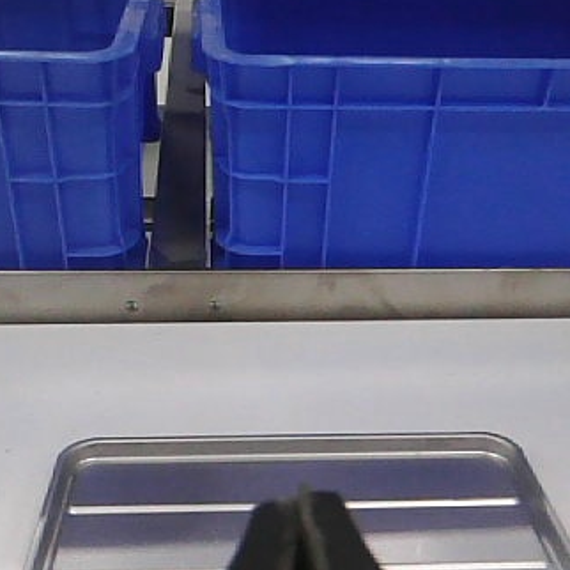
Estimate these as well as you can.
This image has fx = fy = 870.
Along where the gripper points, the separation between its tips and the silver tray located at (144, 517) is 25cm.
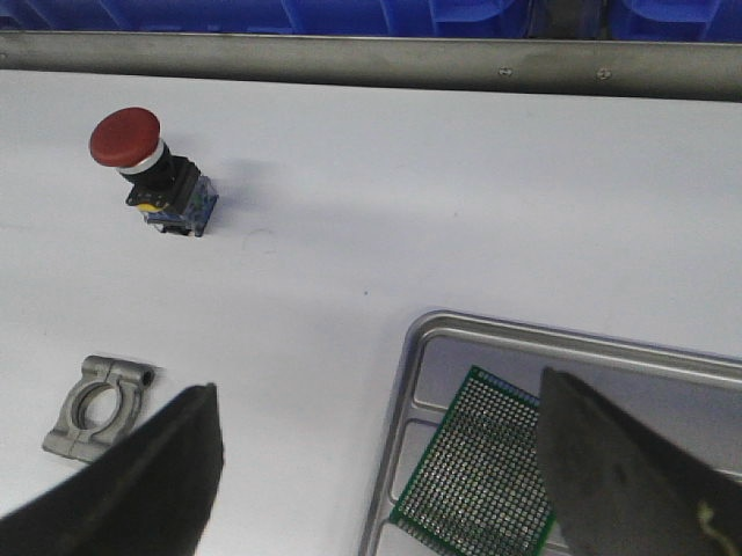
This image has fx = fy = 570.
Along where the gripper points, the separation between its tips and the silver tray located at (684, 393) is 12cm.
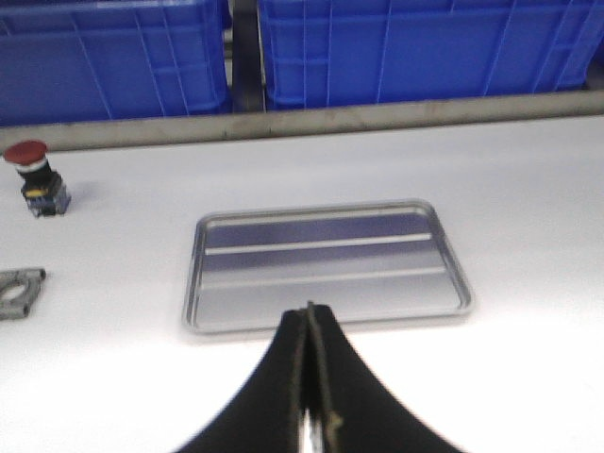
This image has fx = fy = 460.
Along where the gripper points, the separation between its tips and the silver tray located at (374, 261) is 28cm.
